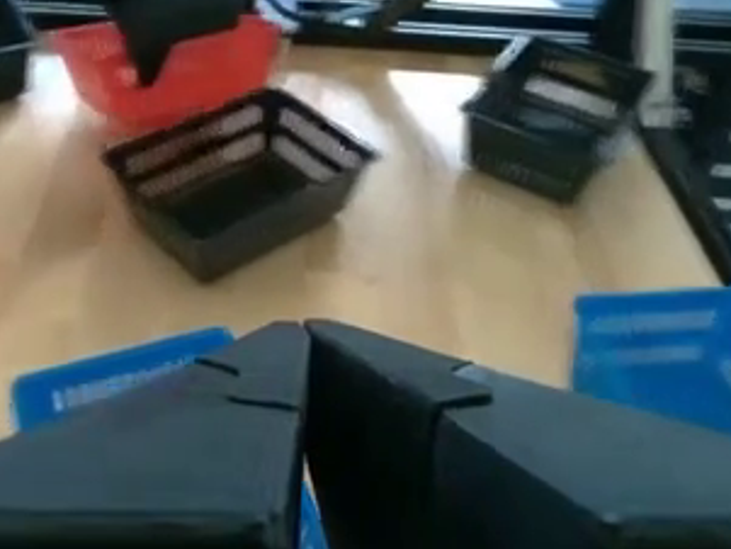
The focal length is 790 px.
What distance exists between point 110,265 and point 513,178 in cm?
32.3

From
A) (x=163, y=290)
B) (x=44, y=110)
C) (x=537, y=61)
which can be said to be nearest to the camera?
(x=163, y=290)

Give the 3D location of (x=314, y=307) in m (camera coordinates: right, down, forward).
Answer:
(-0.035, 0.021, 0.512)

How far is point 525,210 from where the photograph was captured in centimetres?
62.6

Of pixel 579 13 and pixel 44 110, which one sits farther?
pixel 579 13

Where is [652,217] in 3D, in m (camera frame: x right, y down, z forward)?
(0.216, -0.045, 0.649)

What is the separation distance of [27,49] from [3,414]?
321mm

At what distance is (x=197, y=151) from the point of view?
56.6 centimetres

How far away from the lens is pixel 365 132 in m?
0.674

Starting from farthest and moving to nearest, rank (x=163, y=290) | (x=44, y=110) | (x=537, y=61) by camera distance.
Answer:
(x=537, y=61)
(x=44, y=110)
(x=163, y=290)

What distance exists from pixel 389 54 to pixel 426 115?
11.0 centimetres

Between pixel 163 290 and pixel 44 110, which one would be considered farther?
pixel 44 110

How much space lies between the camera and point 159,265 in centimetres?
51.3

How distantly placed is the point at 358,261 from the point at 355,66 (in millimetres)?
279

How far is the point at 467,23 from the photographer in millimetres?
827

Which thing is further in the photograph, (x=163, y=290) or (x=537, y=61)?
(x=537, y=61)

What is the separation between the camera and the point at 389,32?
0.780 m

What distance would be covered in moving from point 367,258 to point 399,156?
5.23 inches

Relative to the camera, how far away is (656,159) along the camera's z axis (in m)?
0.714

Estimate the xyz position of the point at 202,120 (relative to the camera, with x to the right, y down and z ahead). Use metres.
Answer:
(-0.120, -0.112, 0.558)

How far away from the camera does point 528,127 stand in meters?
0.715

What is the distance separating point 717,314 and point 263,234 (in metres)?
0.278

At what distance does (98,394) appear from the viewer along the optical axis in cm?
37.9
